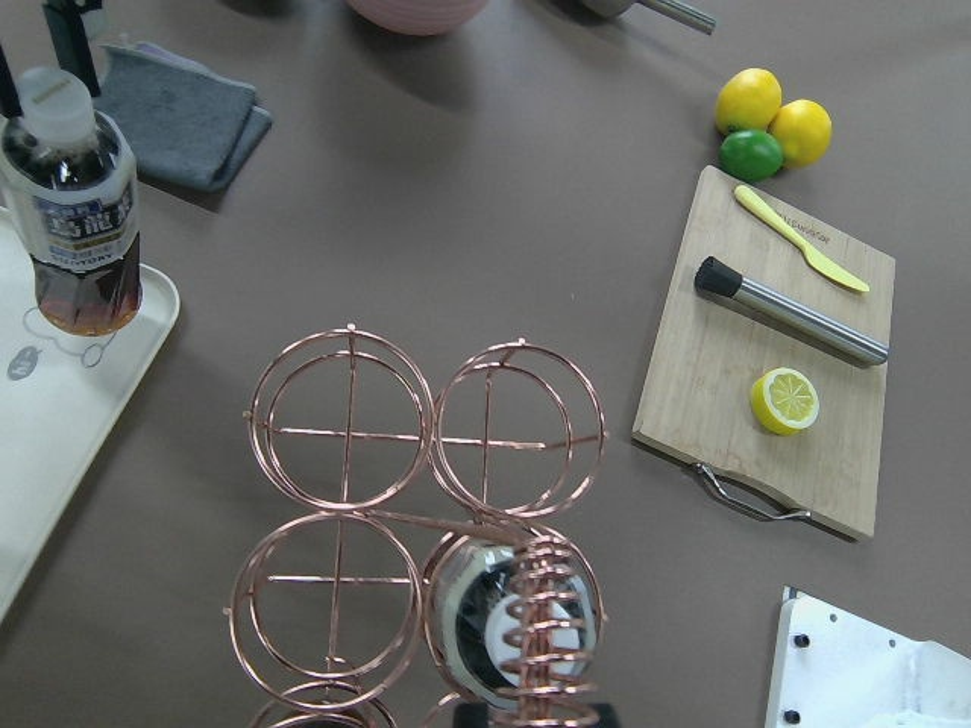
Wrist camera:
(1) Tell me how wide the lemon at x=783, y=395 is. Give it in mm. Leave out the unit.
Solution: 55
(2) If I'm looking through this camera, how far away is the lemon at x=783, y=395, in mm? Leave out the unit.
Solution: 592
